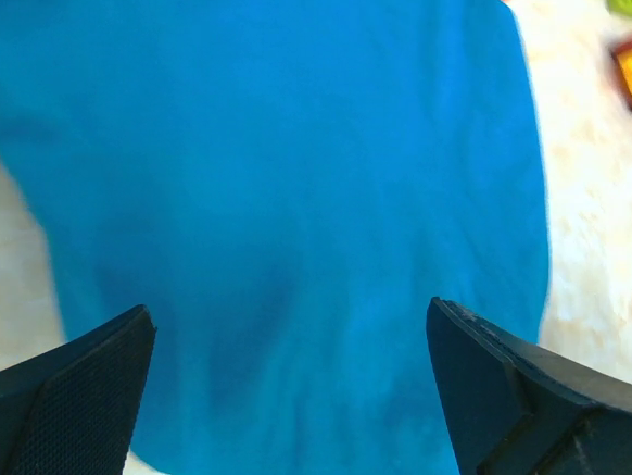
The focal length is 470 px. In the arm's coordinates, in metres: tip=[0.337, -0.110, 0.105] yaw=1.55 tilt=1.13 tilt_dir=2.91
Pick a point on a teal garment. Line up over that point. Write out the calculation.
Teal garment: pixel (266, 145)
Going straight down, the gripper lands at: (247, 322)
Error right in the image ≈ 0.011 m
Error up in the image ≈ 0.086 m
Image right, in the arm's axes = (cos(yaw), sin(yaw)) = (cos(1.55), sin(1.55)) = (0.021, 1.000)
Image up, in the arm's axes = (-sin(yaw), cos(yaw)) = (-1.000, 0.021)
Move = error right × image right + error up × image up = 0.011 × (0.021, 1.000) + 0.086 × (-1.000, 0.021) = (-0.086, 0.013) m
New position = tip + move = (0.337, -0.110) + (-0.086, 0.013) = (0.251, -0.097) m
Distance to move = √((-0.086)² + 0.013²) = 0.087 m
Lined up already (within 0.02 m)? 0.087 ≥ 0.02, so no
